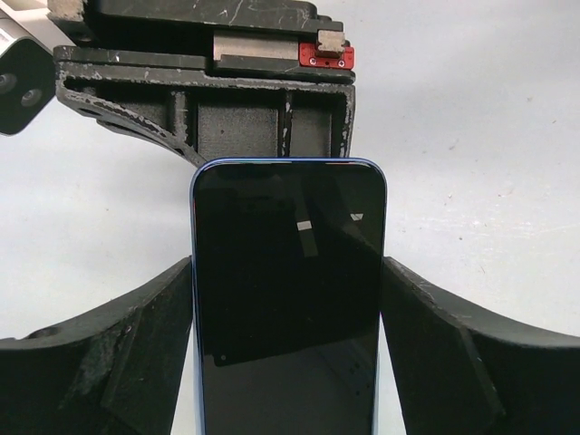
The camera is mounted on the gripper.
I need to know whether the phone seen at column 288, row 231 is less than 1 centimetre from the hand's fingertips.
Nope.
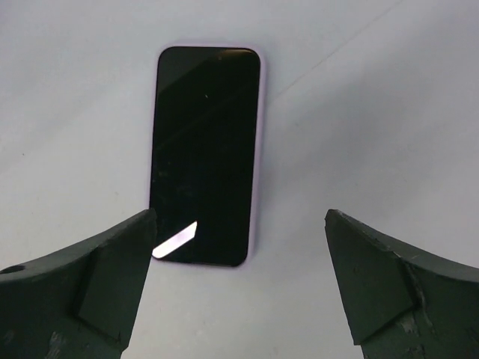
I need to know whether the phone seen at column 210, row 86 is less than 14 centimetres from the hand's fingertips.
Yep.
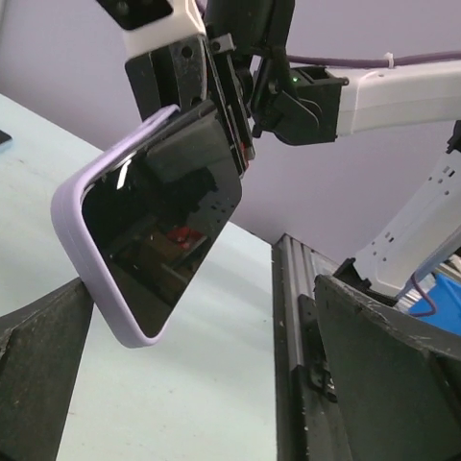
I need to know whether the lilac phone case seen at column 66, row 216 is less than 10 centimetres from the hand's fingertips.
Yep.
